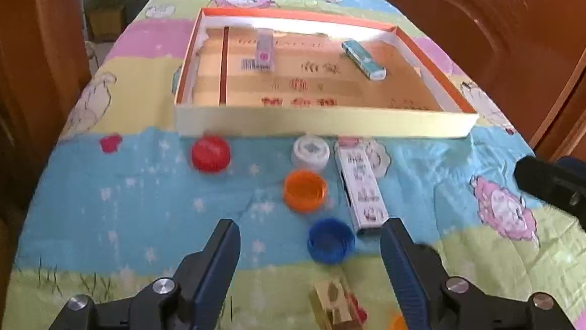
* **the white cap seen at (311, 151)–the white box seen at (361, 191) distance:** 51 mm
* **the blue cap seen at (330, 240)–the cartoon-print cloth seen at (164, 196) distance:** 117 mm
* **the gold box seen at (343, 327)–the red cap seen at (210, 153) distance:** 149 mm
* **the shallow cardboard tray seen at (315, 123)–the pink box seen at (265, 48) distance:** 121 mm
